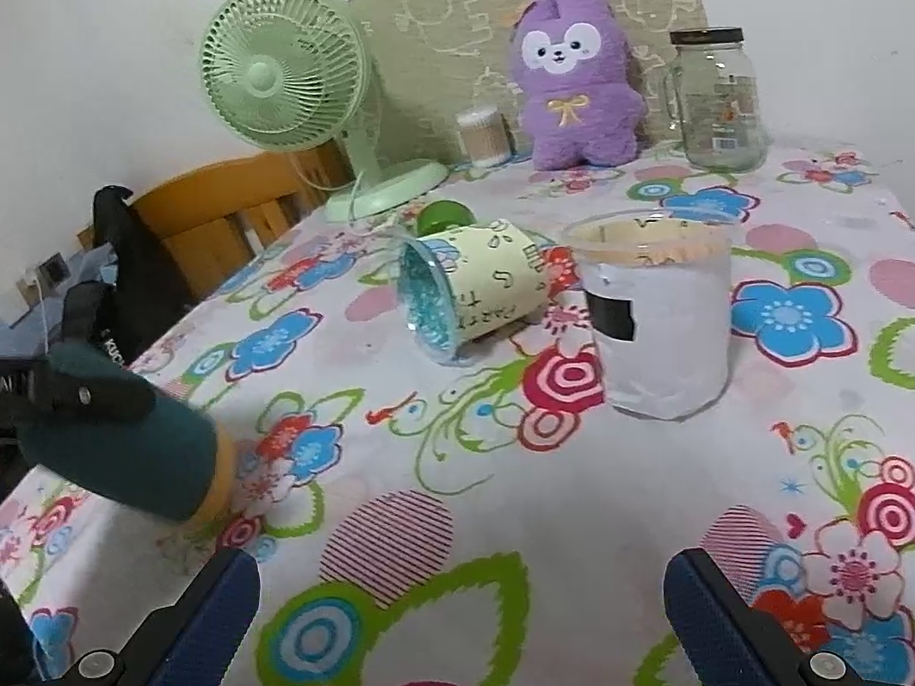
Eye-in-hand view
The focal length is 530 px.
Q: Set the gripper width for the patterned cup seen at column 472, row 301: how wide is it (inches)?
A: Around 2.5 in.
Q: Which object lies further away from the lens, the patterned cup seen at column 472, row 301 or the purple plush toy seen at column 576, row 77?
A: The purple plush toy.
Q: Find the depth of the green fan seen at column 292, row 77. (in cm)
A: Around 46.9 cm.
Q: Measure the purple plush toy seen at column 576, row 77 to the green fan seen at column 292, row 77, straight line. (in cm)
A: Around 30.1 cm.
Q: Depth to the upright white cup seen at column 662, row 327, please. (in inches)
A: Around 7.5 in.
